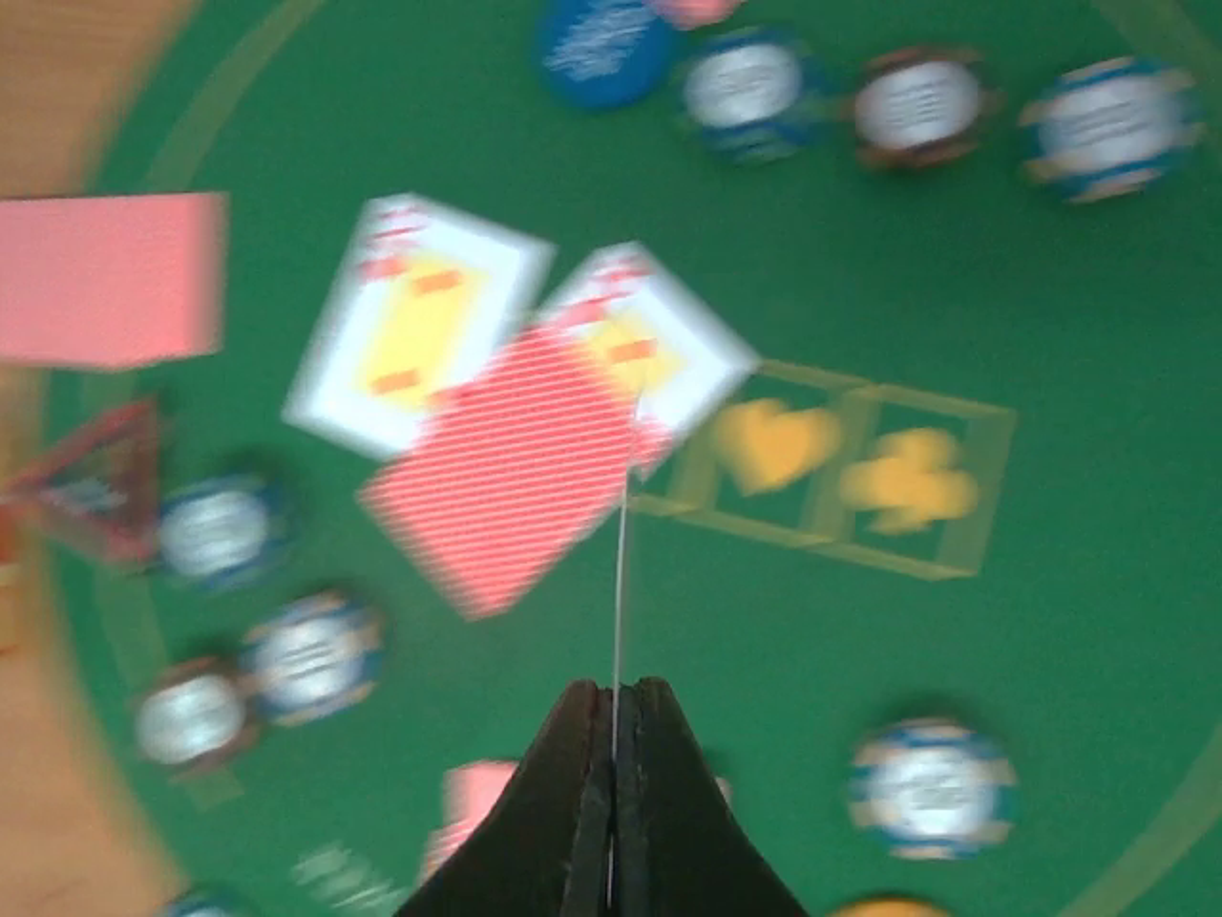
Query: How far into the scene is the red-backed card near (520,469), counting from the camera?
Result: 0.264 m
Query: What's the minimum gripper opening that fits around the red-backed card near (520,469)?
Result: 0.091 m
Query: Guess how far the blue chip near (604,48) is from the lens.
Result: 0.264 m
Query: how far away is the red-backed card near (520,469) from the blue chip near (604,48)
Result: 0.152 m
